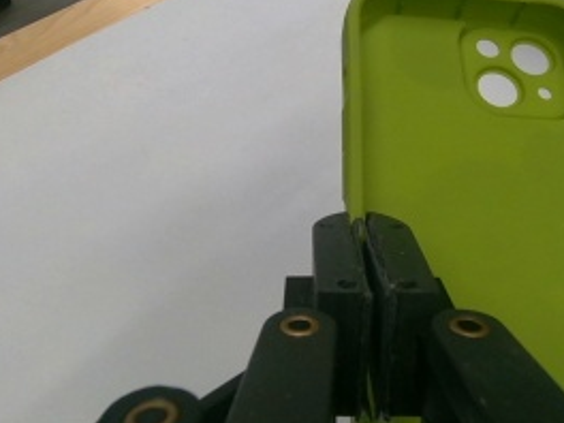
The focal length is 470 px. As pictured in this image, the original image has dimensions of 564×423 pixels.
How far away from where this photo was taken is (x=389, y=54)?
4.95 inches

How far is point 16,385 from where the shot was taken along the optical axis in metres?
0.216

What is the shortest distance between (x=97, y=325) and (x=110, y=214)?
68 millimetres

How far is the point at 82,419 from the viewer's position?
0.204 meters

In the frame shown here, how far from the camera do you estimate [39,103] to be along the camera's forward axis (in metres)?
0.337

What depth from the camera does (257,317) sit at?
0.731 feet

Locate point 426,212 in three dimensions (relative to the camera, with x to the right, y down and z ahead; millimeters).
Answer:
(32, 0, 102)

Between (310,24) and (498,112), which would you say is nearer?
(498,112)

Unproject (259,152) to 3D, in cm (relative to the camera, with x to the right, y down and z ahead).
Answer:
(-1.3, -3.6, 28.7)

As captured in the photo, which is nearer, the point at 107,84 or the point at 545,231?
the point at 545,231

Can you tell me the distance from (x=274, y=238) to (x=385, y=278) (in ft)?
0.574

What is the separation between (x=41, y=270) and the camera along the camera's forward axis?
25.3 cm

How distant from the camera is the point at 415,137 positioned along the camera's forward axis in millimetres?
112

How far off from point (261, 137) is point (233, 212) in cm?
5.9

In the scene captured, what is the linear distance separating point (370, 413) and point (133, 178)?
237 mm

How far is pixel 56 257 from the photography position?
0.257 m

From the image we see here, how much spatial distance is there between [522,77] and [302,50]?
237 millimetres

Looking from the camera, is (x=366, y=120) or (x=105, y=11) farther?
(x=105, y=11)

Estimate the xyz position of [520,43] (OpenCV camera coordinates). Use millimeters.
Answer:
(71, -50, 134)

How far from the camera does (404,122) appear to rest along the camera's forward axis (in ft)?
0.376

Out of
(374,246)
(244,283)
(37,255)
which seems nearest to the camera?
(374,246)

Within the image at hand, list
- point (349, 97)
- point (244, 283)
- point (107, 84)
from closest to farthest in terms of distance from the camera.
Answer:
point (349, 97) < point (244, 283) < point (107, 84)

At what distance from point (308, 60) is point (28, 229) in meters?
0.211
